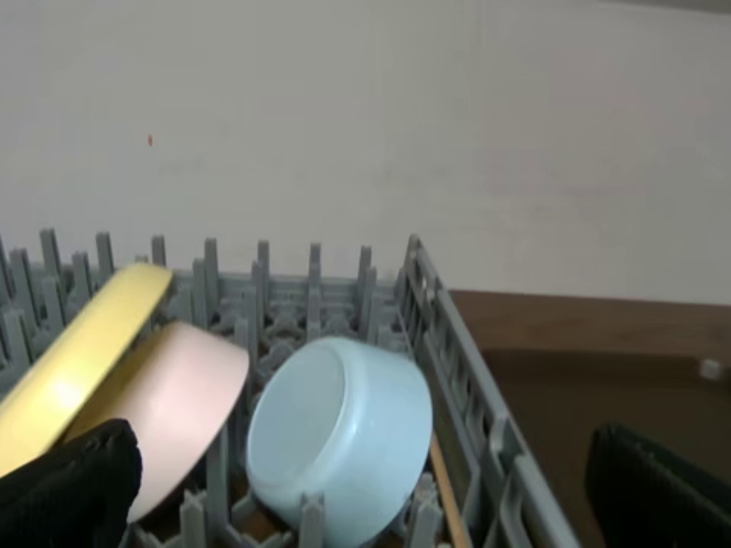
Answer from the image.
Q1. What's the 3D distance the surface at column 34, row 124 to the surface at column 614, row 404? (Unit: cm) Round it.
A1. 68 cm.

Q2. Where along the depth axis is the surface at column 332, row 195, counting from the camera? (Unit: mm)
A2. 601 mm.

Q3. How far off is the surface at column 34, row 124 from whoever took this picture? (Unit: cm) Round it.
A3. 55 cm.

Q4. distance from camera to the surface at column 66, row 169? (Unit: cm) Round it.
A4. 57 cm.

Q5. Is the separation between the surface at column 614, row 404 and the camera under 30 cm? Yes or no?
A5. No.

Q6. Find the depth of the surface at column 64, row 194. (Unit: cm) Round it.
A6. 58 cm.

